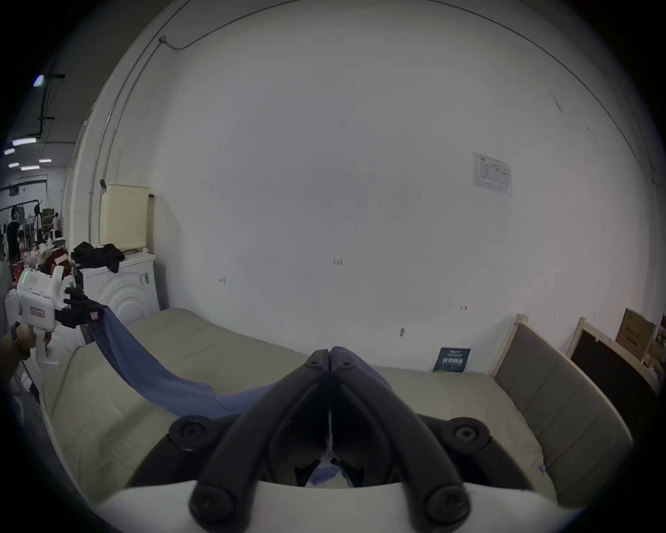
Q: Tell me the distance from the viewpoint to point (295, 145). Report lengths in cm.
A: Roughly 79.7 cm.
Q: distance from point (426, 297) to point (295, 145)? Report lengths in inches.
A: Around 36.1 in, point to point.
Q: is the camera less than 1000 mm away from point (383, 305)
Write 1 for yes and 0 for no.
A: 1
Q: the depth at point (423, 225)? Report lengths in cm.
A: 75.5 cm.
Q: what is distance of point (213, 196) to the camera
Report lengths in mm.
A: 928 mm or so.
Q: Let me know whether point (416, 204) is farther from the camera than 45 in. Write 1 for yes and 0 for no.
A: 0
